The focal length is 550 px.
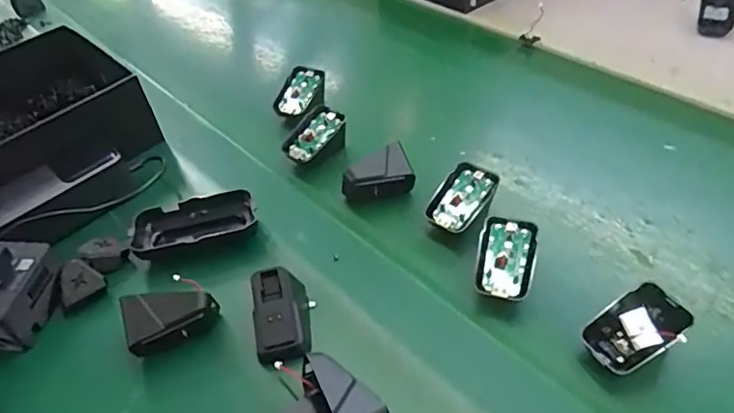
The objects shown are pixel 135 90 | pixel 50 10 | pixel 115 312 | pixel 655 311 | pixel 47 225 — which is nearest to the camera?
pixel 655 311

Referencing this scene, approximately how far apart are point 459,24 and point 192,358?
63.8cm

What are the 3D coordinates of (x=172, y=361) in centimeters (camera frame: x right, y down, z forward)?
(-15.4, 12.3, 43.4)

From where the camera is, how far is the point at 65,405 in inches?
15.84

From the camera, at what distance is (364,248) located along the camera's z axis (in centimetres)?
48.4

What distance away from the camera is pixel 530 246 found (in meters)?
0.443

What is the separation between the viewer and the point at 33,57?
640 mm

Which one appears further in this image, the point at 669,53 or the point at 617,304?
the point at 669,53

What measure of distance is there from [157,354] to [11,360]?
0.116 meters

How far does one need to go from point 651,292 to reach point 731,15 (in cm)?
52.8

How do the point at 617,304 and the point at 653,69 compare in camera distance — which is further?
the point at 653,69

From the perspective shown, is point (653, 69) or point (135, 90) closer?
point (135, 90)

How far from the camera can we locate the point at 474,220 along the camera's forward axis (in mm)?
479

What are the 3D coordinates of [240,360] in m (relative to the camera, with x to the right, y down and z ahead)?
(-0.101, 0.122, 0.435)

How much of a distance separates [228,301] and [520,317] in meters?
0.239

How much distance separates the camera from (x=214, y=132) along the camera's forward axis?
0.652 m

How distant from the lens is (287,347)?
40.4 cm

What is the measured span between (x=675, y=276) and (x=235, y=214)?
38.8 cm

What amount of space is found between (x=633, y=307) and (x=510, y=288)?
8.8 centimetres

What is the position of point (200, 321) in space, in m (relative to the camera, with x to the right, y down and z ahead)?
(-0.126, 0.087, 0.413)

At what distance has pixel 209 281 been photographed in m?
0.466

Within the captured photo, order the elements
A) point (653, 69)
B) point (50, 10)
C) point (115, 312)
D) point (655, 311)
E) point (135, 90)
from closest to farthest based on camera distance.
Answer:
point (655, 311) → point (115, 312) → point (135, 90) → point (653, 69) → point (50, 10)

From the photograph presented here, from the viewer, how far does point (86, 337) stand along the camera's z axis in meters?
0.446
